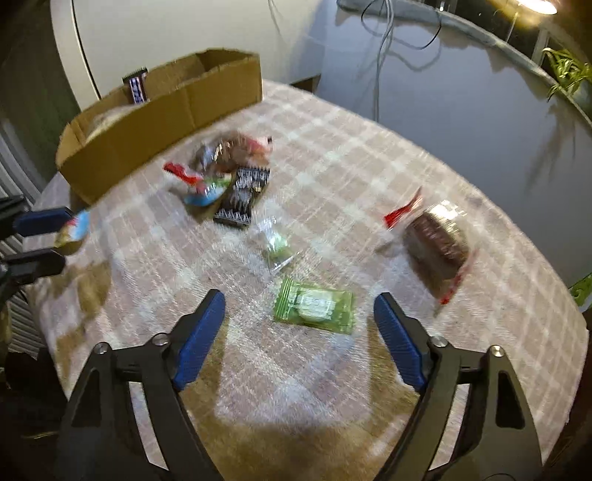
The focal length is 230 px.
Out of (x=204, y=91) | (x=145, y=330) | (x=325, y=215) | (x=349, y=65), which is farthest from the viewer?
(x=349, y=65)

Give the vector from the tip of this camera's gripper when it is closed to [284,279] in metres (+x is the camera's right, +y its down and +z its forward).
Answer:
(-0.009, -0.009, 0.008)

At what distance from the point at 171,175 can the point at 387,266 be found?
0.20 m

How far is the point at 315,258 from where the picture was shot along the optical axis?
146 millimetres

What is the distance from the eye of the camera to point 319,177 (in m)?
0.18

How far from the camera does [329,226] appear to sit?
159 mm

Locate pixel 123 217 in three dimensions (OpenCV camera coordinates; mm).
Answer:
(-155, -15, 159)

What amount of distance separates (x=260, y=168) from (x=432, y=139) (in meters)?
0.57

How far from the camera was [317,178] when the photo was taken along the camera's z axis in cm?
18.3

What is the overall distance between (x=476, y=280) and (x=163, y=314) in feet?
0.74

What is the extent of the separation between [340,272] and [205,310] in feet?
0.28

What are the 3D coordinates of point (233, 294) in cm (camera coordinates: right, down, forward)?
(-3.9, 3.7, 13.2)

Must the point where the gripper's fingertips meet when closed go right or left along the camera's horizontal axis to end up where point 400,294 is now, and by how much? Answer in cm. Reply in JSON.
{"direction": "right", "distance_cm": 6.6}

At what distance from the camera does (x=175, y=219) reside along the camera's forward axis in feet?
0.53

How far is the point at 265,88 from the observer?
0.28 meters

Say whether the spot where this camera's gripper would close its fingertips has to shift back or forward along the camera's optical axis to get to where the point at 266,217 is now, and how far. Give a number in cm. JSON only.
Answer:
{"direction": "forward", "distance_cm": 3.3}

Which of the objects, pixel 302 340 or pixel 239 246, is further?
pixel 239 246

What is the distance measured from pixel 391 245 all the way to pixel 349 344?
75 mm

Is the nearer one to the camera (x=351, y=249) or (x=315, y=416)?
(x=315, y=416)

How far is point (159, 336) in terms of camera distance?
70 millimetres

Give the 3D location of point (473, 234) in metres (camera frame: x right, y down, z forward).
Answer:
(0.155, 0.000, 0.157)

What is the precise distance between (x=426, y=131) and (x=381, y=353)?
2.034ft

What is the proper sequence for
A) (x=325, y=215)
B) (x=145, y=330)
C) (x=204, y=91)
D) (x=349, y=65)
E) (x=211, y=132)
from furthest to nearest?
(x=349, y=65)
(x=211, y=132)
(x=204, y=91)
(x=325, y=215)
(x=145, y=330)

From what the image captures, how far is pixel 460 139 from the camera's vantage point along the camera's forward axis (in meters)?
0.45

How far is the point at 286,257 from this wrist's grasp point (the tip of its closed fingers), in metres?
0.03

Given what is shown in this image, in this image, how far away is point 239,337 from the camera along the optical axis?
0.389 ft

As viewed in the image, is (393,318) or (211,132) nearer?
(393,318)
